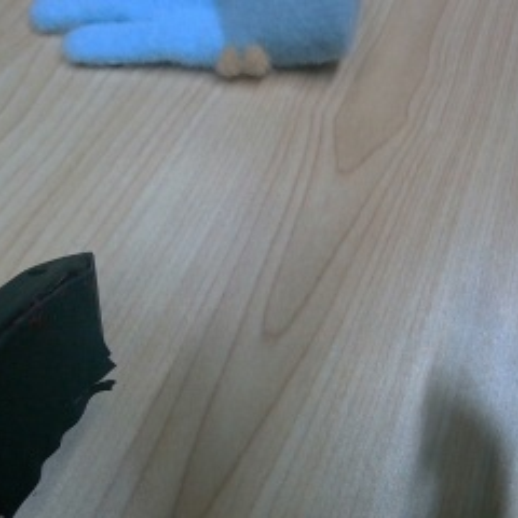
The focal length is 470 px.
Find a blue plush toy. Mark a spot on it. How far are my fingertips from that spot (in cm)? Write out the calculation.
Where the fingertips would meet: at (318, 290), depth ≈ 11.4 cm
Blue plush toy: at (236, 37), depth ≈ 16.1 cm
Ahead = object depth - fingertip depth = 16.1 - 11.4 = 4.7 cm
Right of the fingertips ≈ -2.4 cm
Down from the fingertips ≈ -8.4 cm
Distance = √(ahead² + right² + down²) = √(4.7² + (-2.4)² + (-8.4)²) = 9.9 cm
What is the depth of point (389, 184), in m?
0.144
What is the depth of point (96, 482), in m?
0.101
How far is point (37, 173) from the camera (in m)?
0.146
